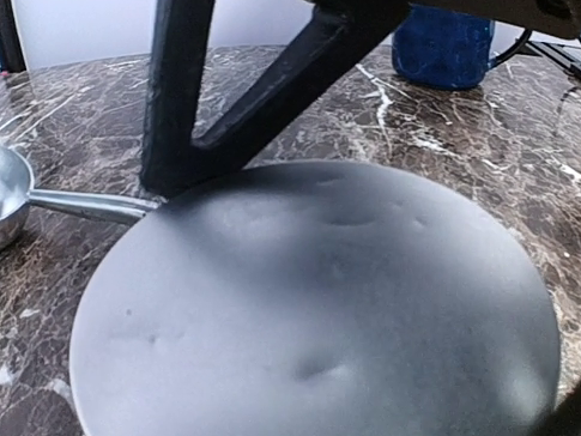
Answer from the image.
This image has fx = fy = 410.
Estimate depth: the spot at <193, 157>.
0.091 metres
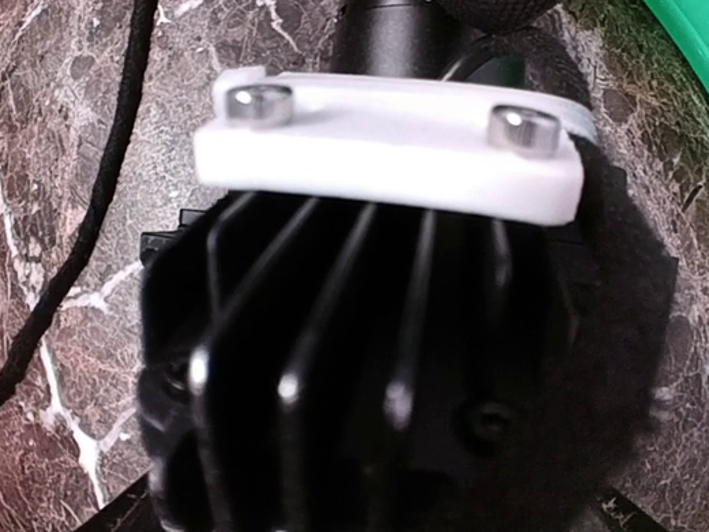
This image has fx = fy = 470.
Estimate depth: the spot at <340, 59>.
0.106 metres
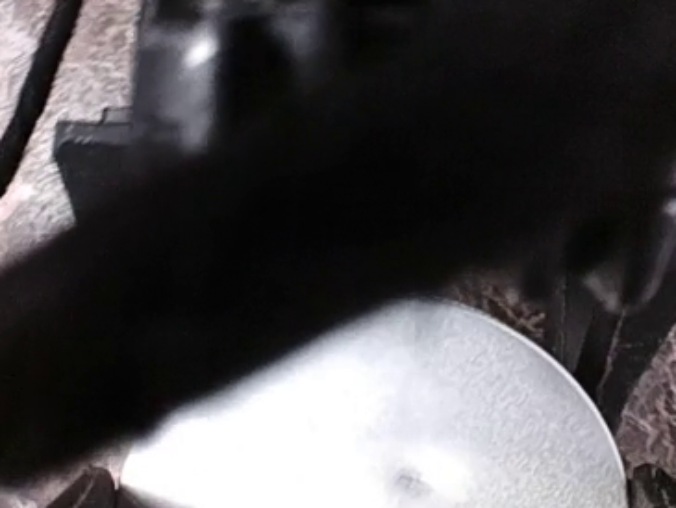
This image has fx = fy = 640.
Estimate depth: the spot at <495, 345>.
0.092 metres
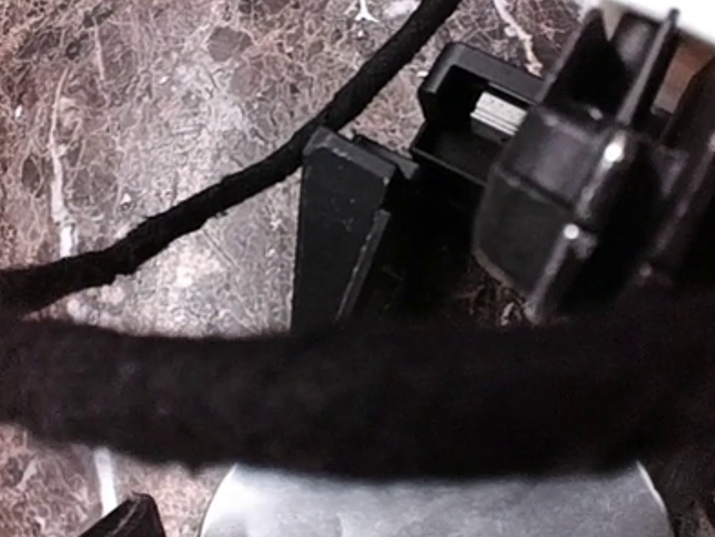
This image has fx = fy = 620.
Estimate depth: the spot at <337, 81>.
0.202 metres
